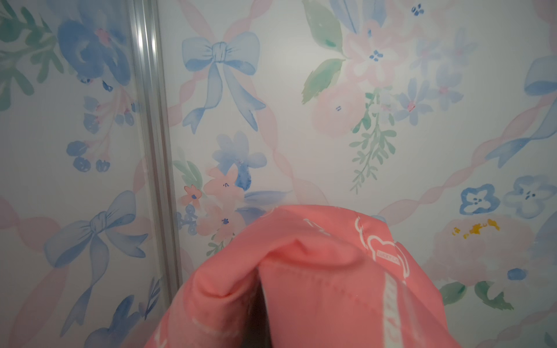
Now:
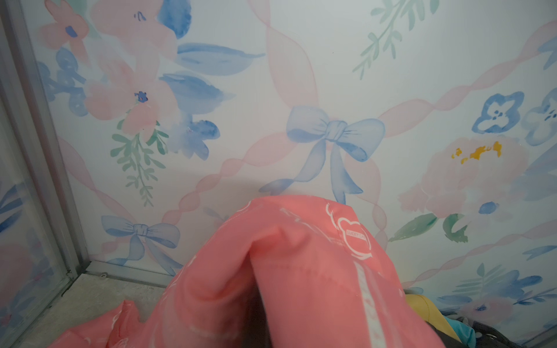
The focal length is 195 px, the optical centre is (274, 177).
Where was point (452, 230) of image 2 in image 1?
[489, 298]
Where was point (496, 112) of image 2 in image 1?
[475, 199]
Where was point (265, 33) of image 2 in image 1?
[291, 180]
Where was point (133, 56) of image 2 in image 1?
[221, 202]
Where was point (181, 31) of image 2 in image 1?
[246, 187]
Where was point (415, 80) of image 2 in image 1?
[397, 188]
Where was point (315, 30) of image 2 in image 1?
[320, 174]
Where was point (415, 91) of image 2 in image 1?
[400, 195]
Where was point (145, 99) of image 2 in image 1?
[227, 222]
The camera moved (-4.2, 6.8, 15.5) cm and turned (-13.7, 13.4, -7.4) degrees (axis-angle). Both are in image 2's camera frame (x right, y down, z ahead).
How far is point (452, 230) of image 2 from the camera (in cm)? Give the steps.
In image 1: (489, 298)
Lens distortion: small, but non-square pixels can throw off triangulation
Estimated depth ≈ 37.3 cm
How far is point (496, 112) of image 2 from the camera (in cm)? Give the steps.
In image 1: (475, 199)
Lens distortion: small
Without the rotation = (475, 199) rotated by (13.7, -13.4, 7.4) degrees = (396, 171)
Shift in x = 396 - 496 = -100 px
Pixels from centre = 396 - 274 = 122 px
Depth = (focal length × move right - pixels from centre × move ahead) / shift = (195 × (-4.2) - 122 × 15.5) / (-100) = (-819 - 1891) / (-100) = -2710 / (-100) = 27.1 cm
